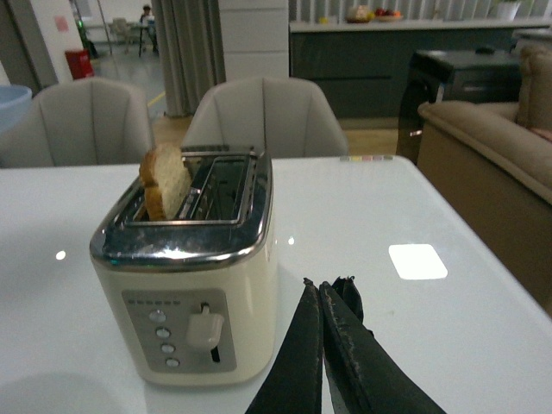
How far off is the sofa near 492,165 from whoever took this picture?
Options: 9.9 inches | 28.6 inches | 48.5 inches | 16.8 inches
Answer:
48.5 inches
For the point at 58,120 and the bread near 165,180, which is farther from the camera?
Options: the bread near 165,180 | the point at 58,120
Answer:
the point at 58,120
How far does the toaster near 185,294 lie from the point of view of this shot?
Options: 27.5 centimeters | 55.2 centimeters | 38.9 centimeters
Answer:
27.5 centimeters
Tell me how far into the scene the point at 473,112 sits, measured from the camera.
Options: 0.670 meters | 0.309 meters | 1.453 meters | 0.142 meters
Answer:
1.453 meters
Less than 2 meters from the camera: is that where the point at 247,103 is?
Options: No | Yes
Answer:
Yes
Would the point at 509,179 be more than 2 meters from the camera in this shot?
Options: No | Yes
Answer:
No
